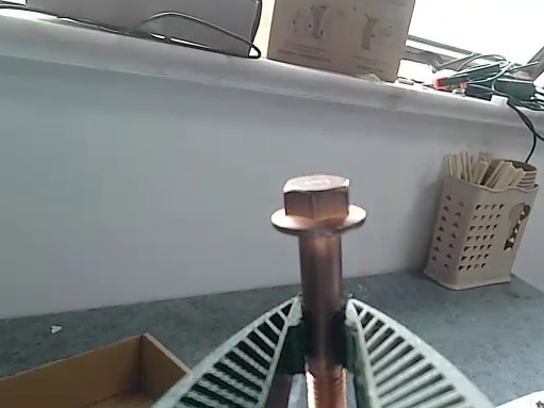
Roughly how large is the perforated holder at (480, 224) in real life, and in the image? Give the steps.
True span ≈ 15.8 cm
Edge pixels: (469, 286), (489, 188)
Apparent span = √((489 − 469)² + (286 − 188)²) = 100 px
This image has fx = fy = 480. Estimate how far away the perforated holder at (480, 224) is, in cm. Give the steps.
Distance = focal length × true span / apparent span = 480 × 15.8 / 100 = 75.8 cm
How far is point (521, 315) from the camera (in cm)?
67.5
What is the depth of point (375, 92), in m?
0.564
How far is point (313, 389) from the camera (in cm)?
13.0
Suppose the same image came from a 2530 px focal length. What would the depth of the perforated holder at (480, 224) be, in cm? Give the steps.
Distance = focal length × true span / apparent span = 2530 × 15.8 / 100 = 399.7 cm
